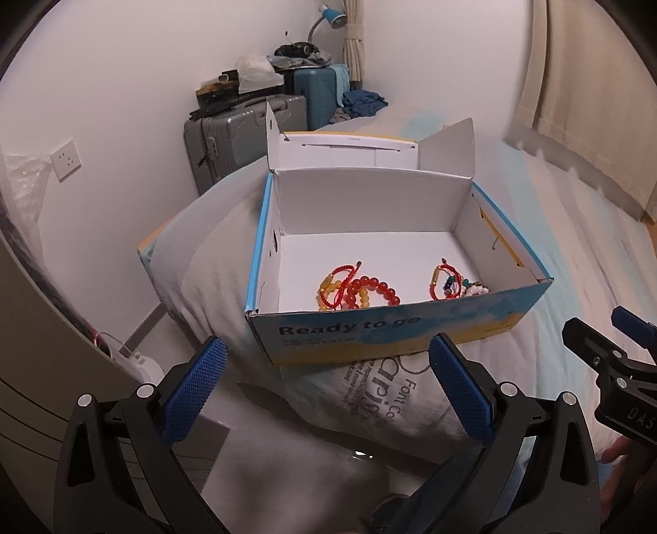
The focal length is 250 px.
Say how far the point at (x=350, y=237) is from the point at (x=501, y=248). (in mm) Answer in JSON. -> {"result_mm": 252}
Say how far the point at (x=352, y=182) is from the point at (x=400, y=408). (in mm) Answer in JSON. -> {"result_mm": 331}
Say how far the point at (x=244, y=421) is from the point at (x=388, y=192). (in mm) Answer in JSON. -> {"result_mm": 808}
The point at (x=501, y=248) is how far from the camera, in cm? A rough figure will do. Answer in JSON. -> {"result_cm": 31}
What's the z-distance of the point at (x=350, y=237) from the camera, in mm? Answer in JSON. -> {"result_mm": 428}
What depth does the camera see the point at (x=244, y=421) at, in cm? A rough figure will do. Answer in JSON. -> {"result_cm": 71}
